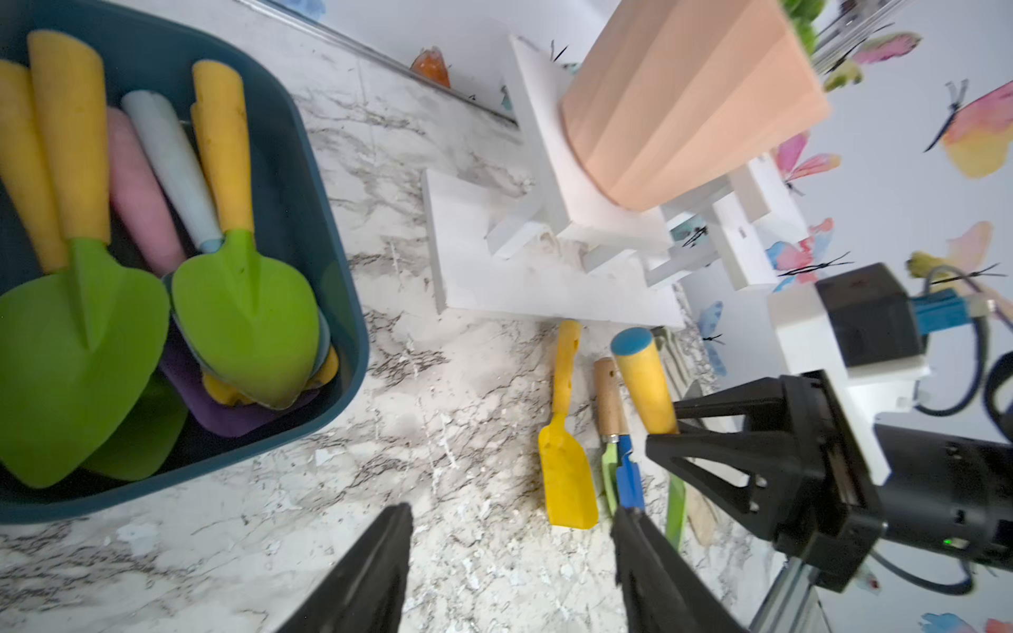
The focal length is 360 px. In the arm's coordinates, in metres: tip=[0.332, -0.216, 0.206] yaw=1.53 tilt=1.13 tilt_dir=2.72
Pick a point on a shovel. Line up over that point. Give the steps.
Shovel: pixel (571, 502)
Spot straight below the gripper: (329, 536)
Error right in the picture ≈ 0.200 m
Error up in the picture ≈ 0.026 m
Picture right, in the arm's axes = (cos(yaw), sin(yaw)) = (cos(1.53), sin(1.53)) = (0.041, 0.999)
Picture up, in the arm's axes = (-sin(yaw), cos(yaw)) = (-0.999, 0.041)
Move = error right × picture right + error up × picture up = 0.200 × (0.041, 0.999) + 0.026 × (-0.999, 0.041) = (-0.018, 0.201) m
Target = tip + move = (0.332, -0.216) + (-0.018, 0.201) = (0.314, -0.015) m
Length of the move = √((-0.018)² + 0.201²) = 0.202 m
Lined up already (within 0.02 m)? 0.202 ≥ 0.02, so no
